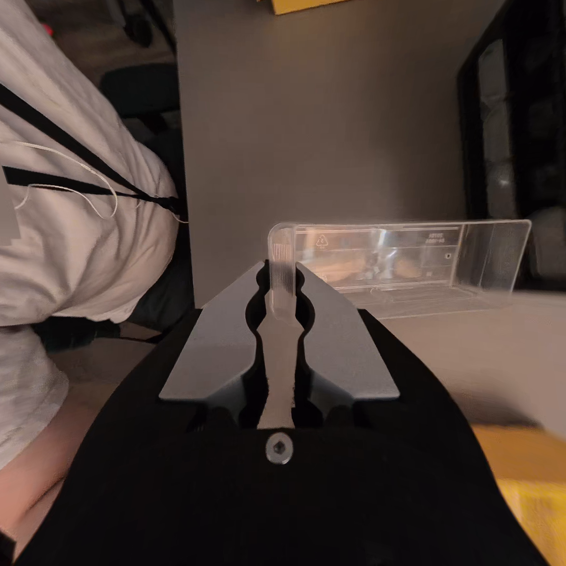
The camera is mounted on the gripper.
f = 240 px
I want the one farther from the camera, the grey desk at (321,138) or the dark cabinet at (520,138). the grey desk
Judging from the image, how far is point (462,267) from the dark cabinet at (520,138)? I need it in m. 0.16 meters
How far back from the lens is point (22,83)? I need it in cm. 23 centimeters
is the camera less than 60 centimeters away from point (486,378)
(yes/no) yes
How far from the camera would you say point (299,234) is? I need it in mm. 162 millimeters
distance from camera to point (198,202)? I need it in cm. 34 centimeters
